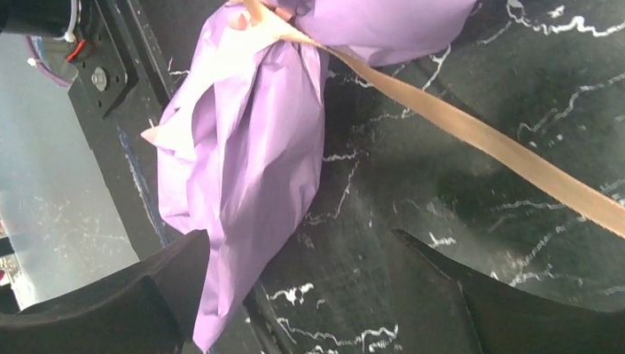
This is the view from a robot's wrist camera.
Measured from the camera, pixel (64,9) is 31 centimeters away.
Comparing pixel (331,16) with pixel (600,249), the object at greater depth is pixel (600,249).
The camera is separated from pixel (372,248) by 21 centimeters.
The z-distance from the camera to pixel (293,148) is 16 centimeters.
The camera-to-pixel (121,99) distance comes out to 33 centimeters.
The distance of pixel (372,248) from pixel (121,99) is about 25 centimeters.
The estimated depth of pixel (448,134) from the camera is 17 centimeters.
